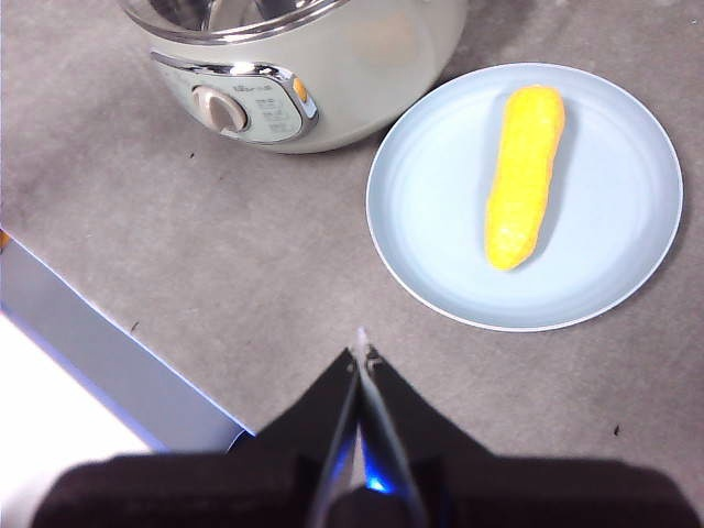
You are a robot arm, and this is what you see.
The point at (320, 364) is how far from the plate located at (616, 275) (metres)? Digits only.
0.201
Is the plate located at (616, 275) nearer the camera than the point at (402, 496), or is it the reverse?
point at (402, 496)
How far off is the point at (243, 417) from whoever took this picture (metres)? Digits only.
0.345
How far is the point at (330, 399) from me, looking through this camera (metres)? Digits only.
0.098
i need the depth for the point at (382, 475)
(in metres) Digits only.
0.095
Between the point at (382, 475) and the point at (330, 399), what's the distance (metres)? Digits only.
0.017
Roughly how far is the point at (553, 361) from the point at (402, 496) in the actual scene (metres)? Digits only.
0.256
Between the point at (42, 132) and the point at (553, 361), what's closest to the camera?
point at (553, 361)
